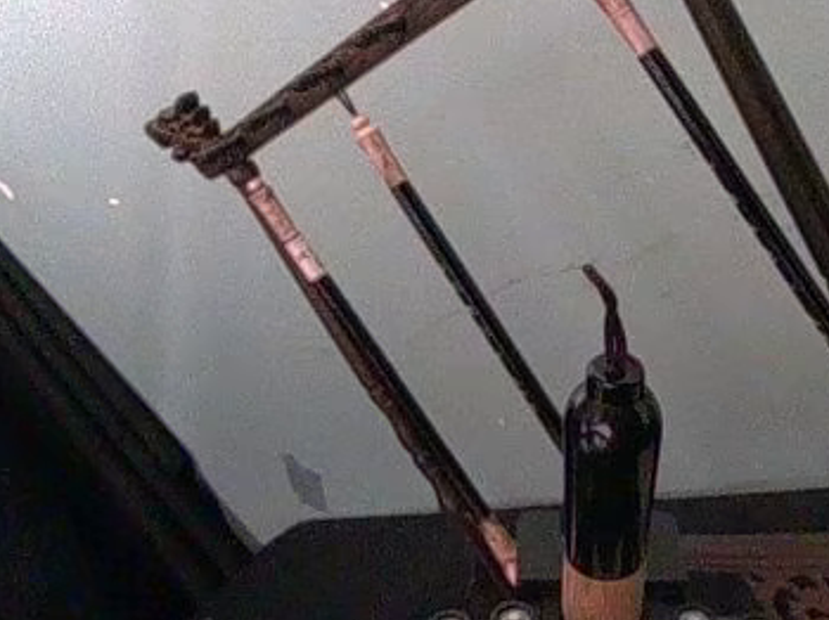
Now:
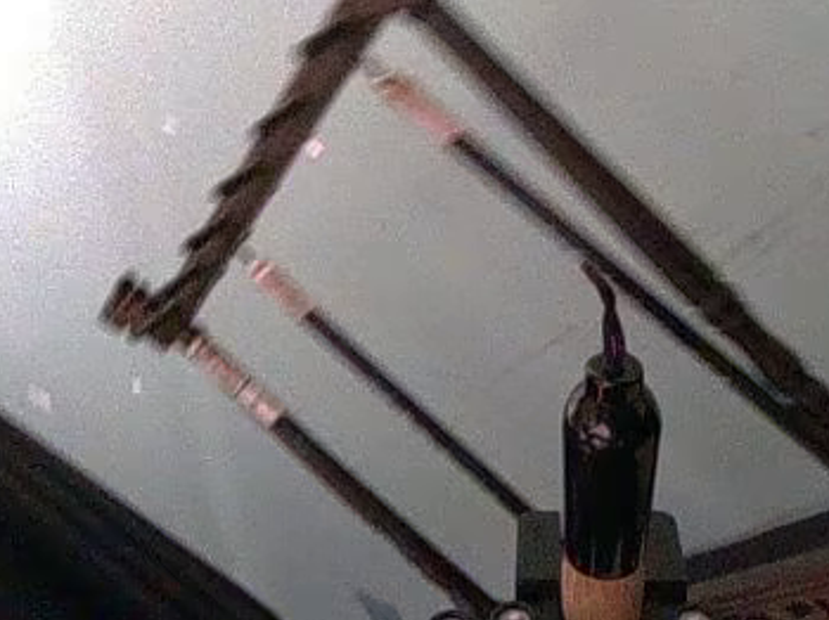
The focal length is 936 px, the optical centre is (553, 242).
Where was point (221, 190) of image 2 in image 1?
[352, 39]
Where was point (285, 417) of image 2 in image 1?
[325, 278]
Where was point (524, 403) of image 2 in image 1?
[524, 317]
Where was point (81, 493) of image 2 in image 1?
[23, 293]
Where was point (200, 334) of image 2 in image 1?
[258, 174]
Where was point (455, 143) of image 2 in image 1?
[650, 58]
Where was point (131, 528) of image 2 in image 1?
[66, 340]
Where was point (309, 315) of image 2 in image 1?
[402, 185]
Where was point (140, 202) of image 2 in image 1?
[179, 17]
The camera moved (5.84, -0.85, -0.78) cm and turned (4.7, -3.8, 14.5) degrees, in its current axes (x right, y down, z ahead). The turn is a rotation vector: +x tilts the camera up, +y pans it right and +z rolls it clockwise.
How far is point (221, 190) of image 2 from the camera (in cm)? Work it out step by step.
In image 1: (352, 39)
Lens distortion: small
Corrected for the turn = (352, 39) rotated by (-4.7, 3.8, -14.5) degrees = (384, 167)
Parallax in x = 384 - 221 = 163 px
Pixels from centre = 384 - 553 = -169 px
Depth = (focal length × move right - pixels from centre × move ahead) / parallax = (936 × 5.84 - (-169) × (-0.78)) / 163 = (5466.24 - 131.82) / 163 = 5334.42 / 163 = 32.7 cm
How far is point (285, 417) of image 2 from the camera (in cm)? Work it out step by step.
In image 1: (325, 278)
Lens distortion: small
Corrected for the turn = (325, 278) rotated by (-4.7, 3.8, -14.5) degrees = (413, 402)
Parallax in x = 413 - 285 = 128 px
Pixels from centre = 413 - 553 = -140 px
Depth = (focal length × move right - pixels from centre × move ahead) / parallax = (936 × 5.84 - (-140) × (-0.78)) / 128 = (5466.24 - 109.2) / 128 = 5357.04 / 128 = 41.9 cm
